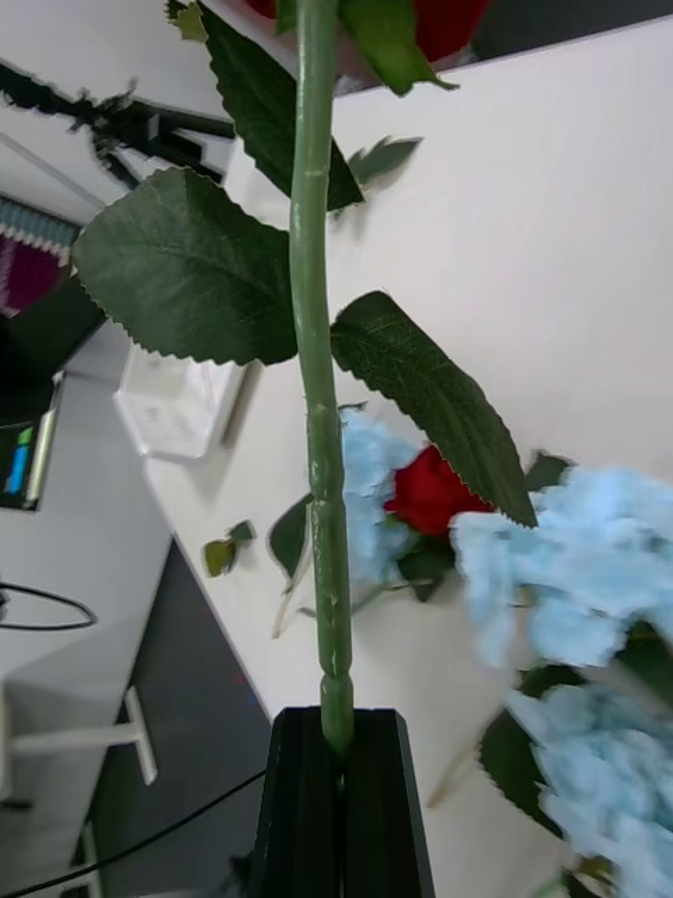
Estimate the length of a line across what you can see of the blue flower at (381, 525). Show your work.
Actual size: about 14.8 cm
Edge pixels: (378, 421), (384, 583)
Apparent size = sqrt((384 - 378)^2 + (583 - 421)^2) = 162 px
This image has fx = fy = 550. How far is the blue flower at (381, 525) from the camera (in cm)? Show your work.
Distance from the camera = focal length * actual size / apparent size = 550 * 14.8 / 162 = 50.2 cm
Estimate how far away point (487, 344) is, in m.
0.463
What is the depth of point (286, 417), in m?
0.721
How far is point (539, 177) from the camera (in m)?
0.446
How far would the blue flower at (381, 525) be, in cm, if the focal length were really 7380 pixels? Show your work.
Distance from the camera = focal length * actual size / apparent size = 7380 * 14.8 / 162 = 674.2 cm
